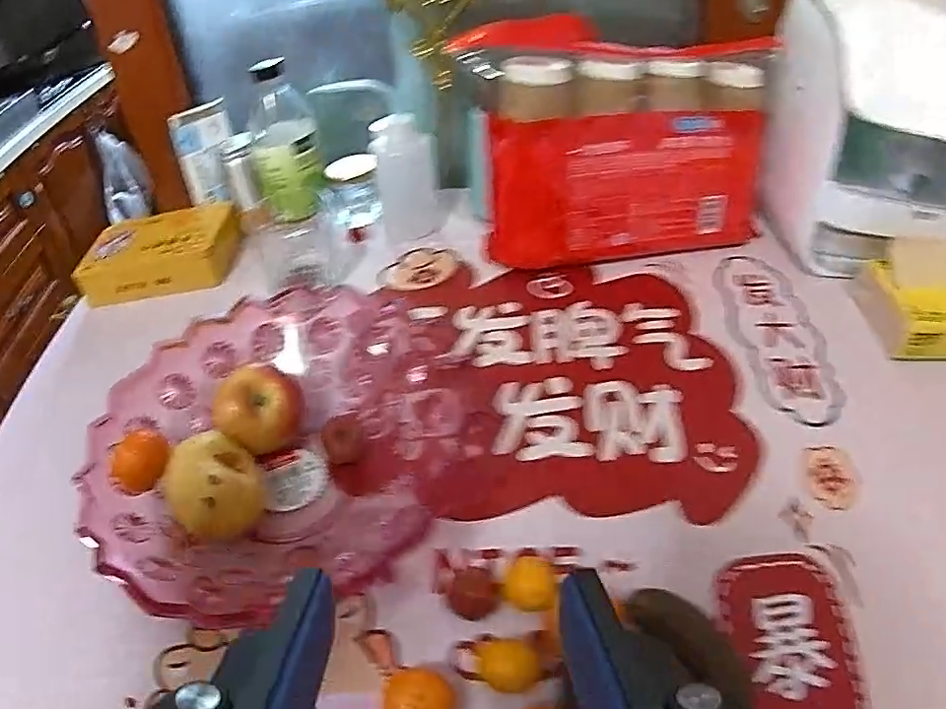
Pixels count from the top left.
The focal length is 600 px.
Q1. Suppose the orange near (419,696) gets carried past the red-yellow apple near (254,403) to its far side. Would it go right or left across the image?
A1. left

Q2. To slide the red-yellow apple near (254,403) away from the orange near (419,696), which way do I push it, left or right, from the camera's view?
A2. left

